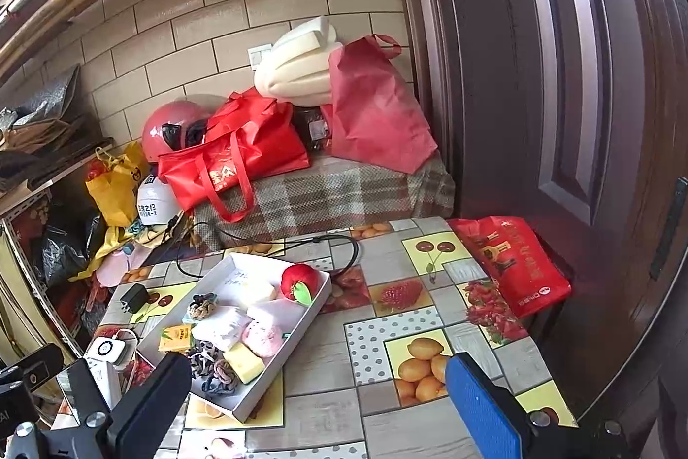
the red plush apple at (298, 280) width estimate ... 6.9 cm
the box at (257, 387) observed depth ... 39.6 cm
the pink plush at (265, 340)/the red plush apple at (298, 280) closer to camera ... the pink plush
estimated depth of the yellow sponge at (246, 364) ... 42.8 cm
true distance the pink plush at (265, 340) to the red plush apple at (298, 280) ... 12.8 cm
